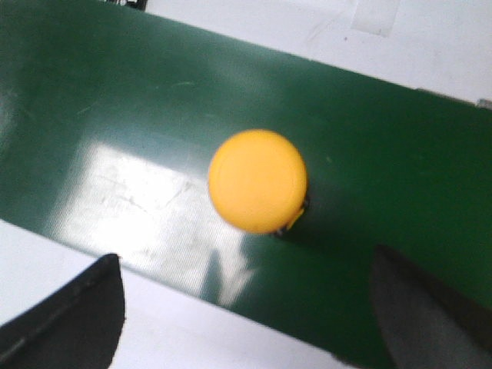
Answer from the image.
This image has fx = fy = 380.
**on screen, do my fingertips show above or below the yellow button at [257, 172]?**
below

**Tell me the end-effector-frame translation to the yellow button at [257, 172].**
0.1 cm to the right / 2.7 cm up / 2.3 cm forward

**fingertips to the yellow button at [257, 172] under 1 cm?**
nope

